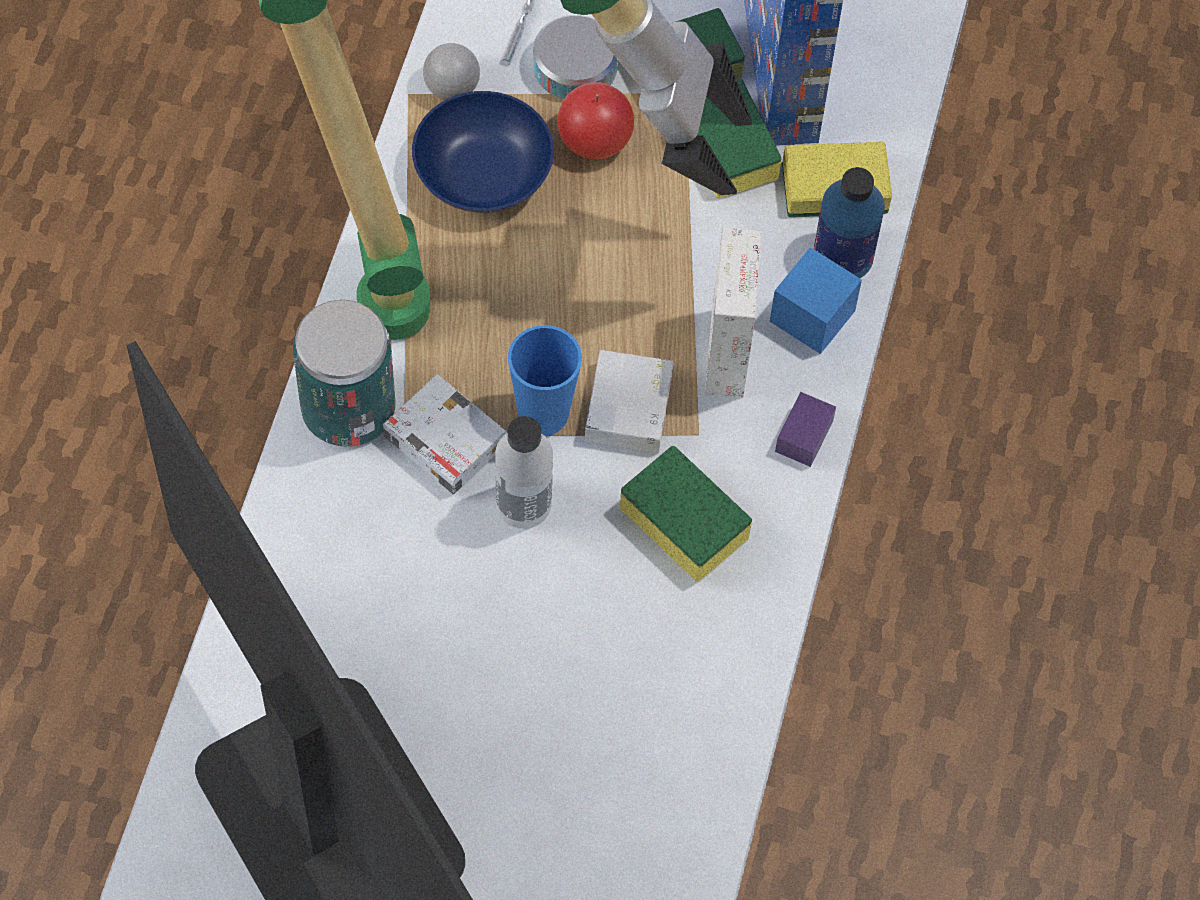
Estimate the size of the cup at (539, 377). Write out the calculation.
Actual size ≈ 8.6 cm
Opposite edges: (530, 416), (552, 326)
Size in pixels = √((552 − 530)² + (416 − 326)²) = 93 px
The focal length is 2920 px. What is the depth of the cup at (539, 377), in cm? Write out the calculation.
Depth = focal length × actual size / size in pixels = 2920 × 8.6 / 93 = 270.0 cm
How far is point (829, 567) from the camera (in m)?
3.402
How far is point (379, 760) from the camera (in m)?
2.132
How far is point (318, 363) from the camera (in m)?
2.613
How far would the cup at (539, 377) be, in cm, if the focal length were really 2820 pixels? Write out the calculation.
Depth = focal length × actual size / size in pixels = 2820 × 8.6 / 93 = 260.8 cm
